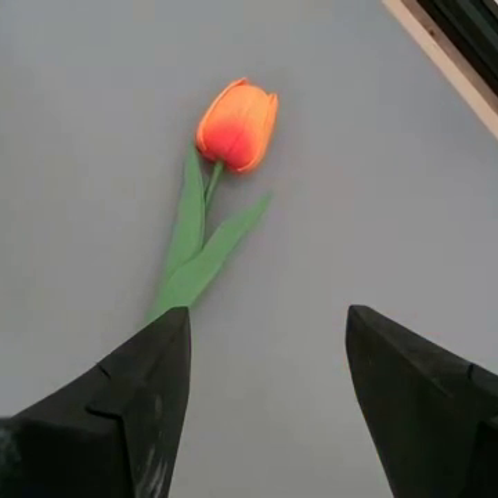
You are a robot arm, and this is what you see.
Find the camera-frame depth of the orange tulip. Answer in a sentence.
From the viewpoint of this photo, the orange tulip is 21.2 centimeters away.
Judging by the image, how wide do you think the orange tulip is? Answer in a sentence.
The orange tulip is roughly 3.4 centimeters across.
